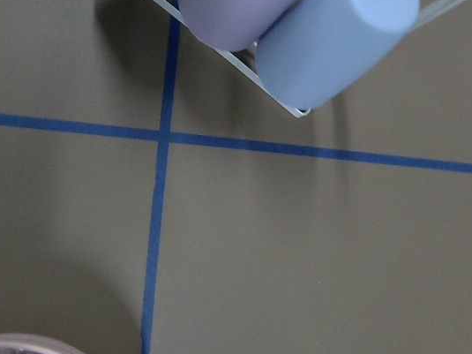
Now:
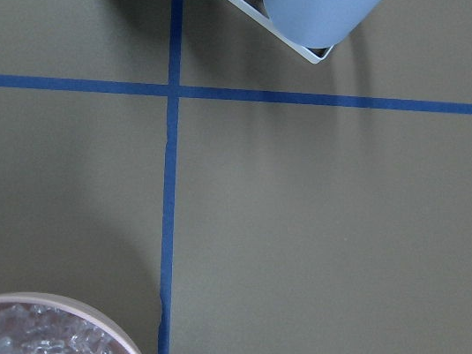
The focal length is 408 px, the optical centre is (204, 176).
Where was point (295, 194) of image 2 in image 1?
[275, 239]
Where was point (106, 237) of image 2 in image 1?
[90, 276]
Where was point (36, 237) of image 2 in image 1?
[21, 274]
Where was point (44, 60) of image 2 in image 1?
[39, 101]
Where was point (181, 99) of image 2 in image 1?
[170, 144]
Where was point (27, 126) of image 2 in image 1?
[19, 164]
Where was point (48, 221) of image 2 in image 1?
[33, 258]
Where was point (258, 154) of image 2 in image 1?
[242, 200]
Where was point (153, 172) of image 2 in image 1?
[140, 214]
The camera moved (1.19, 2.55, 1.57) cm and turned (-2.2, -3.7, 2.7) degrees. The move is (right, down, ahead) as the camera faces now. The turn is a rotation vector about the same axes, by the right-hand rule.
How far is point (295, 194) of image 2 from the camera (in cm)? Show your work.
Match in image 1: (275, 239)
Lens distortion: small
Without the rotation = (275, 239) rotated by (2.2, 3.7, -2.7) degrees = (305, 220)
Disparity in y = 220 - 194 = 26 px
Pixels from centre = 220 - 176 = 44 px
Depth = (focal length * move down - pixels from centre * move ahead) / disparity = (408 * 2.55 - 44 * 1.57) / 26 = (1040.4 - 69.08) / 26 = 971.32 / 26 = 37.4 cm
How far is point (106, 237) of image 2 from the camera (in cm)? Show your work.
Match in image 1: (90, 276)
Lens distortion: small
Without the rotation = (90, 276) rotated by (2.2, 3.7, -2.7) degrees = (123, 263)
Disparity in y = 263 - 237 = 26 px
Pixels from centre = 263 - 176 = 87 px
Depth = (focal length * move down - pixels from centre * move ahead) / disparity = (408 * 2.55 - 87 * 1.57) / 26 = (1040.4 - 136.59) / 26 = 903.81 / 26 = 34.8 cm
